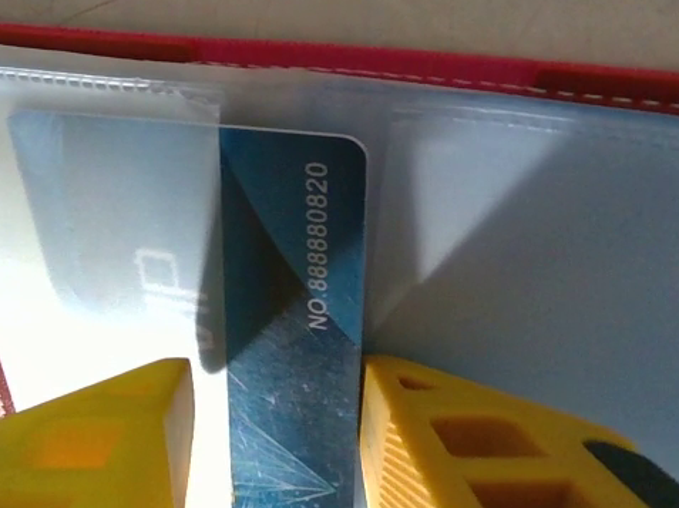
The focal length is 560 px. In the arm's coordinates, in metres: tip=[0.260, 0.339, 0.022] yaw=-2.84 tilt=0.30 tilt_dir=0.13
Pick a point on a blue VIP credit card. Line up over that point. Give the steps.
Blue VIP credit card: pixel (205, 239)
Where the gripper would land: (273, 387)
Offset right in the image: about -0.009 m
Offset up in the image: about 0.028 m
Image right, in the arm's axes = (cos(yaw), sin(yaw)) = (cos(-2.84), sin(-2.84)) = (-0.955, -0.297)
Image up, in the arm's axes = (-sin(yaw), cos(yaw)) = (0.297, -0.955)
Move = offset right * image right + offset up * image up = -0.009 * (-0.955, -0.297) + 0.028 * (0.297, -0.955) = (0.017, -0.024) m
New position = tip + move = (0.260, 0.339) + (0.017, -0.024) = (0.277, 0.315) m
Distance to move = sqrt(0.017^2 + (-0.024)^2) = 0.029 m
Lined up before the move (within 0.02 m)? 0.029 >= 0.02, so no
